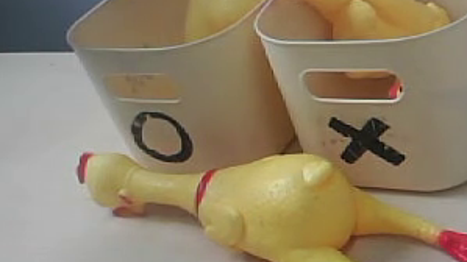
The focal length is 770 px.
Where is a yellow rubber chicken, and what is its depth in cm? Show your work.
Pixel: (289, 211)
Edge pixels: (268, 259), (305, 155)
Size in the image = sqrt((305 - 268)^2 + (259 - 155)^2) = 110 px
True size ≈ 8.1 cm
Distance = focal length * true size / size in the image = 770 * 8.1 / 110 = 56.7 cm
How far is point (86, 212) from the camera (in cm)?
70.6
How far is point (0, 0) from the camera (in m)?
1.45
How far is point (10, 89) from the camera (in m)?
0.99
